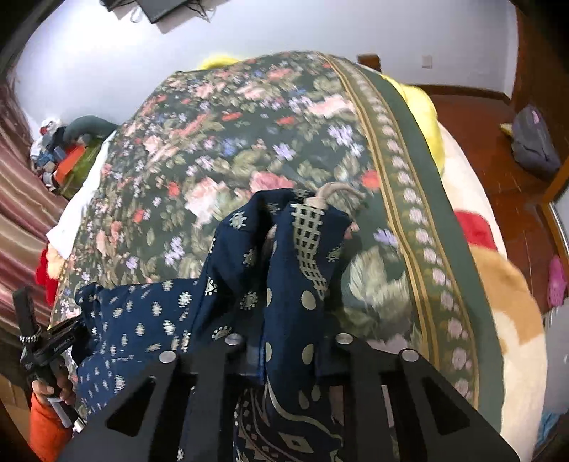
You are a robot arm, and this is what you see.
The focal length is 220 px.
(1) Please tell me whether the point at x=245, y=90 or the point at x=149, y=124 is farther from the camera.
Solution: The point at x=149, y=124, I'd say.
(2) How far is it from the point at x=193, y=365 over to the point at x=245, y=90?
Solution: Around 15.9 inches.
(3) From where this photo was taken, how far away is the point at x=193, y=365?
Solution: The depth is 2.6 inches.
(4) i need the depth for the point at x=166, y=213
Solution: Its depth is about 8.3 inches.
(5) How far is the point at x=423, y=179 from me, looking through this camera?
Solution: Looks like 6.3 inches.
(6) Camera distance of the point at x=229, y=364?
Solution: Depth: 2.8 inches.
